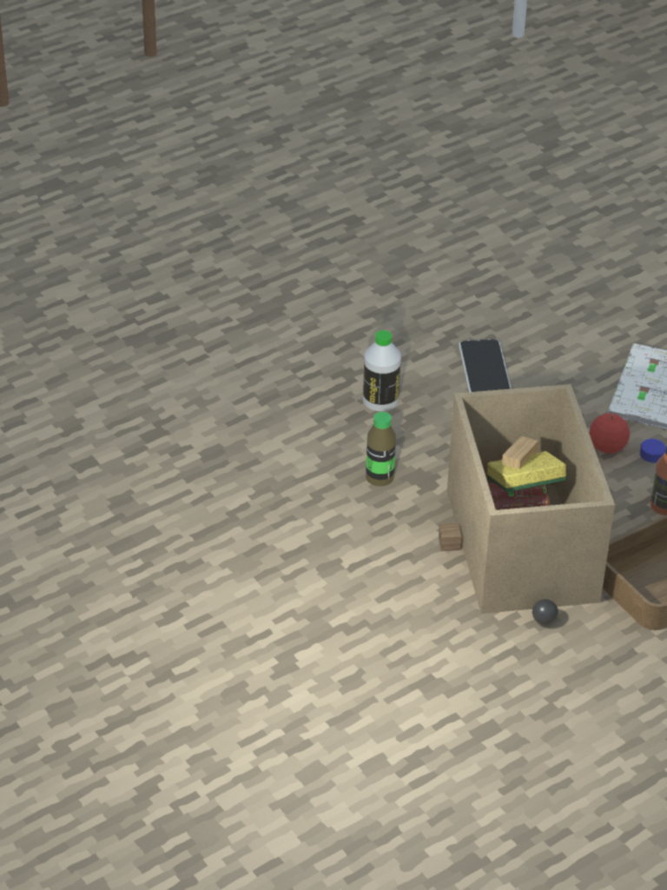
camera depth of the cylinder at x=652, y=450: 3.63 metres.
the bottle at x=380, y=451 depth from viewpoint: 3.53 metres.
the phone at x=484, y=365 distance from lens: 3.83 metres.
estimated depth of the ball at x=544, y=612: 3.31 metres.
viewer distance to the surface at x=610, y=44: 4.73 metres.
depth to the surface at x=367, y=690: 3.22 metres.
the surface at x=293, y=847 z-depth: 2.99 metres.
the surface at x=548, y=404 depth value: 3.46 metres.
